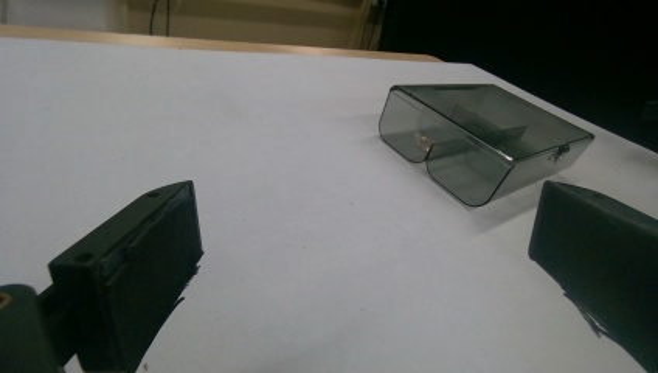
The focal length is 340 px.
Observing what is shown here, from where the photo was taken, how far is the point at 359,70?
47.6 centimetres

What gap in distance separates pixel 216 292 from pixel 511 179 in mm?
214

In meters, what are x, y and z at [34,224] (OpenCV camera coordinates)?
(-0.134, 0.017, 0.152)

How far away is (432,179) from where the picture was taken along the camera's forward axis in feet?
0.926

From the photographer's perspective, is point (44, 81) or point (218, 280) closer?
point (218, 280)

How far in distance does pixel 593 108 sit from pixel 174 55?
1.034 m

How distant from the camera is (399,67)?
0.543 m

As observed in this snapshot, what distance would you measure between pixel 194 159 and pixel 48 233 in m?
0.090

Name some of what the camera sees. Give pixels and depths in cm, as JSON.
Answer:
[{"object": "compartment box", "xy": [480, 140], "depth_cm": 24.2}]

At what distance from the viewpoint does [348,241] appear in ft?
0.648

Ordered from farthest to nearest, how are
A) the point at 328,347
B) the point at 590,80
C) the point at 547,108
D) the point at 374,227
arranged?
the point at 590,80, the point at 547,108, the point at 374,227, the point at 328,347

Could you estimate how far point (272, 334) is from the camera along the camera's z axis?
141 mm

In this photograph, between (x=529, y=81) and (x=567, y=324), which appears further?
(x=529, y=81)

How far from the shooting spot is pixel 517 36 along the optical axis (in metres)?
1.080

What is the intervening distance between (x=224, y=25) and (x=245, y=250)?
1567mm

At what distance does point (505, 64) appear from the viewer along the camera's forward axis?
44.27 inches

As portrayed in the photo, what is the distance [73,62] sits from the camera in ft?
0.930

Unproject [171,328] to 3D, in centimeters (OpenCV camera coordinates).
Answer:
(-6.2, 5.6, 13.1)
